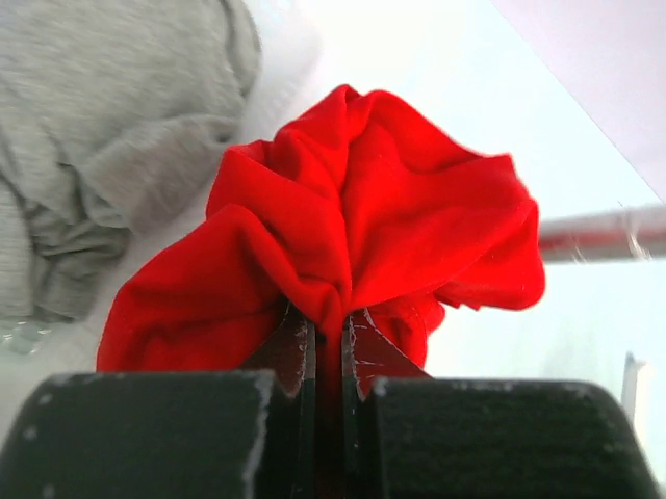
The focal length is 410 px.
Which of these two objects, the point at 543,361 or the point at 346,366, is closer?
the point at 346,366

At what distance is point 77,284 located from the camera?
0.844 feet

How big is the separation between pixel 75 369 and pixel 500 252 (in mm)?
276

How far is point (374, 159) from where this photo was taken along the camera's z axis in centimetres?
14.6

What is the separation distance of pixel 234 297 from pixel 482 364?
42.9 centimetres

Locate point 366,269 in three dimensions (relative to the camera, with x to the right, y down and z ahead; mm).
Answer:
(9, 5, 128)

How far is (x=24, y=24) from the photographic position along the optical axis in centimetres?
20.2

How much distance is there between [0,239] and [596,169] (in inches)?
30.72

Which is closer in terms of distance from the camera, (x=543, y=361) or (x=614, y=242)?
(x=614, y=242)

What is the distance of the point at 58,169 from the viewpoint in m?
0.214

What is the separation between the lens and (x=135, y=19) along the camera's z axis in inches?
9.09

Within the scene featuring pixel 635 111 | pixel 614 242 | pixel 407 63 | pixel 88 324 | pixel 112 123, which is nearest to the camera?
pixel 614 242

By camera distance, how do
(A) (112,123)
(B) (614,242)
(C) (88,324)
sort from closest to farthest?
(B) (614,242) < (A) (112,123) < (C) (88,324)

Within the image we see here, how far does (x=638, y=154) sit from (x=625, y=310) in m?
0.283

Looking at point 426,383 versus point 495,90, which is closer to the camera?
point 426,383

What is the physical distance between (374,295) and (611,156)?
77.1 cm

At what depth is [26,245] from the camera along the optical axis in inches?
8.75

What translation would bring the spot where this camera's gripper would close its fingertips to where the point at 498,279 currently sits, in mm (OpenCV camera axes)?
(65, -7, 9)

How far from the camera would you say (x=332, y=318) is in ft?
0.362

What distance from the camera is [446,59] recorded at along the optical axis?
1.684 feet

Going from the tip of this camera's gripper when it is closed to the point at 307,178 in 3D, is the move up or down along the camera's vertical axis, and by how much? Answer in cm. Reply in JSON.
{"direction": "up", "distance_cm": 4.1}

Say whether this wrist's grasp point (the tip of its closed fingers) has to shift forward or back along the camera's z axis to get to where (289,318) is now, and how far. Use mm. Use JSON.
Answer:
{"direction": "back", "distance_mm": 37}

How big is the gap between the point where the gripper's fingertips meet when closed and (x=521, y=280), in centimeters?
7.6

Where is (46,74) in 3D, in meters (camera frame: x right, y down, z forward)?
(-0.149, -0.091, 0.206)

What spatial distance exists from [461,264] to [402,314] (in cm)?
2.7

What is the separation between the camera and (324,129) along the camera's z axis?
0.461 feet

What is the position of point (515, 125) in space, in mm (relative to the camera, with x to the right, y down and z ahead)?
(254, -181, 572)
